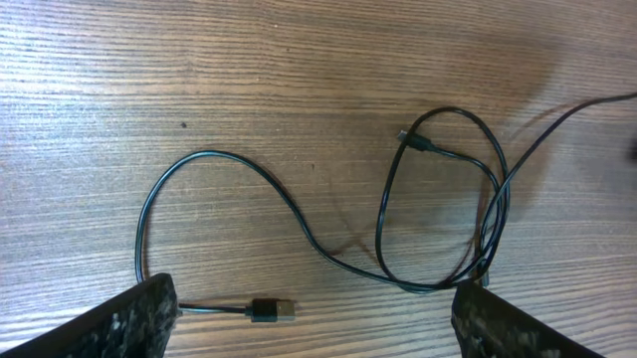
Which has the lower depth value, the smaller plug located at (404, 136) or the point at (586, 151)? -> The smaller plug located at (404, 136).
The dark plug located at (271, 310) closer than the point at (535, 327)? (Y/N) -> N.
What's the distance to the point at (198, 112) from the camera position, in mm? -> 187mm.
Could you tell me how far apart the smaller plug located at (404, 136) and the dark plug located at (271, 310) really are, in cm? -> 14.5cm.
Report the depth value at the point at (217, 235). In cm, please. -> 20.1cm.
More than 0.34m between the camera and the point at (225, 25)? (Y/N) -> N.
